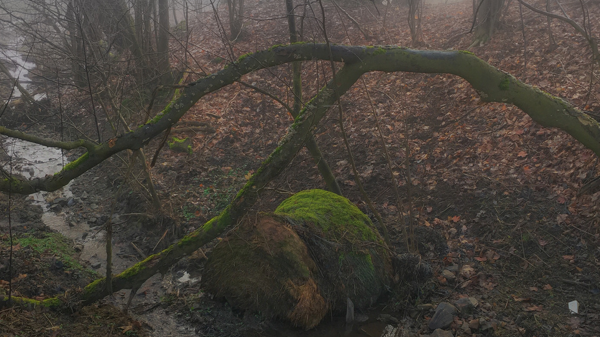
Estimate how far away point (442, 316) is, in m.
4.086
